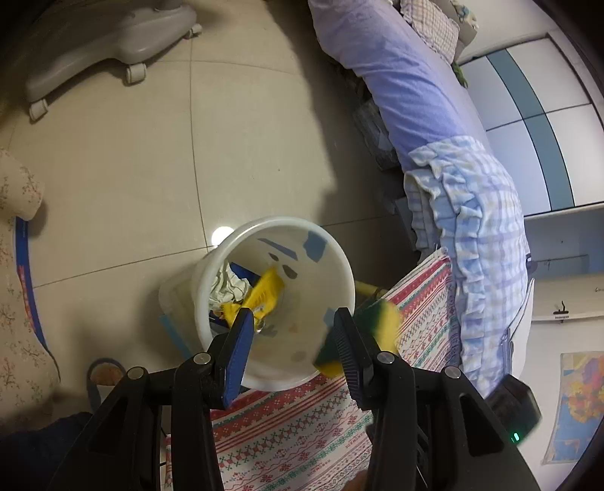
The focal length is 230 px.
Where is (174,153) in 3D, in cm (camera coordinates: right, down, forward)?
(-27.4, -23.0, 43.7)

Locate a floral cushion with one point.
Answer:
[19, 302]

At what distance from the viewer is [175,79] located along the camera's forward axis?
16.86 inches

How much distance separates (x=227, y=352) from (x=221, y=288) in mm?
236

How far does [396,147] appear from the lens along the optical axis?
0.507 m

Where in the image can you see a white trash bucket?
(227, 261)

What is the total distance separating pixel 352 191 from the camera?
0.716m

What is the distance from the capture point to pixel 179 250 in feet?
1.432

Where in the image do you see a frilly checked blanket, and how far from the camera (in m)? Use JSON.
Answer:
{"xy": [479, 227], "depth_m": 0.347}

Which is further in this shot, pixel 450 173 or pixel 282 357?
pixel 450 173

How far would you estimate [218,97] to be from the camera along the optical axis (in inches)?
19.51

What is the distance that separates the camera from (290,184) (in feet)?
1.938

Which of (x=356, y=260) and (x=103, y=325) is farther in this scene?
(x=356, y=260)

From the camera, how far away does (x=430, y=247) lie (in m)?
0.468

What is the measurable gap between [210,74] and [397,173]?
0.810 meters

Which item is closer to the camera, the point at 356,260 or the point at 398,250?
the point at 356,260

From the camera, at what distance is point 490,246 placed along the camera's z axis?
0.349 m

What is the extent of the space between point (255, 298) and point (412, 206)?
0.434m

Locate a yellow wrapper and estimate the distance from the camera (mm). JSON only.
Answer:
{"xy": [264, 291], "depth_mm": 320}

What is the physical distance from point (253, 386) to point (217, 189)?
422mm

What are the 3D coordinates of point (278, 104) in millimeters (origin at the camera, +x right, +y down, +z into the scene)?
(-52, -456, 593)
